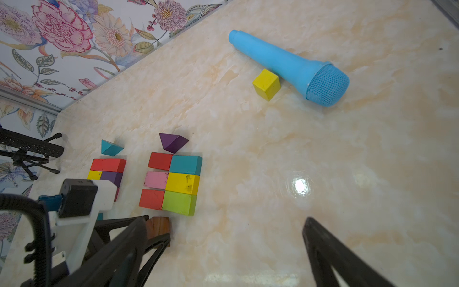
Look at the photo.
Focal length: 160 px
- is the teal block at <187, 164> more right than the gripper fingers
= no
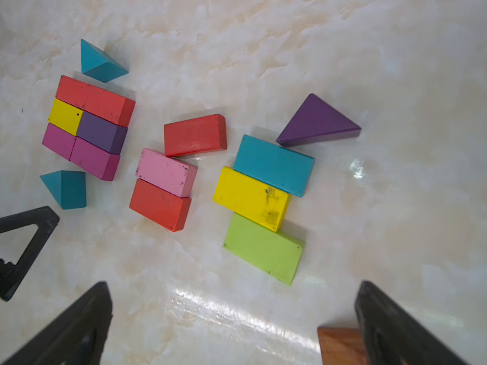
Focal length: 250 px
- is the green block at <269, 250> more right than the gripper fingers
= yes
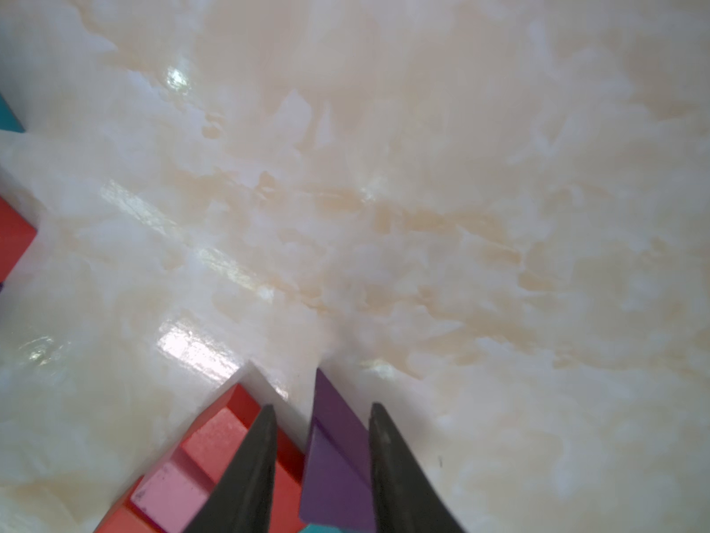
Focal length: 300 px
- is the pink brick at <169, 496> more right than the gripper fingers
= no
